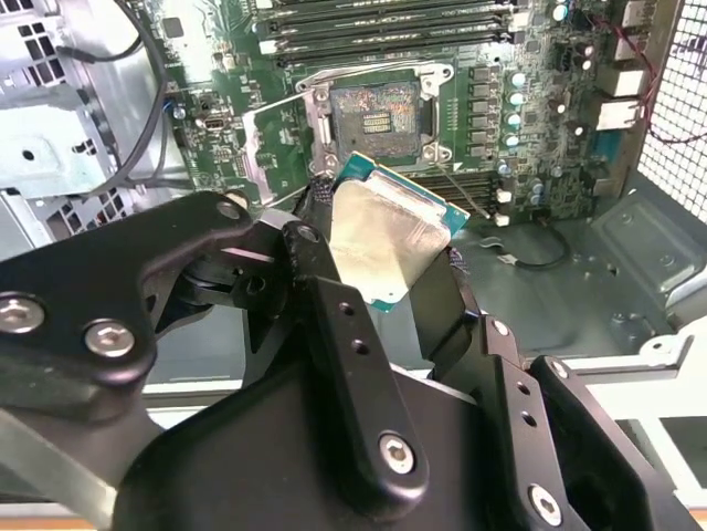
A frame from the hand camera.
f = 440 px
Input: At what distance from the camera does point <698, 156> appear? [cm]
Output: 22.4 cm
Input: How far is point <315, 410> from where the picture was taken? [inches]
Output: 2.8 in
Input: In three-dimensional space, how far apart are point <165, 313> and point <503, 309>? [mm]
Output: 227 mm
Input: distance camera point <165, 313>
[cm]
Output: 9.5 cm
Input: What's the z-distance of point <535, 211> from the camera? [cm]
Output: 33.9 cm
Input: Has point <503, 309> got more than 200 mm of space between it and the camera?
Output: yep
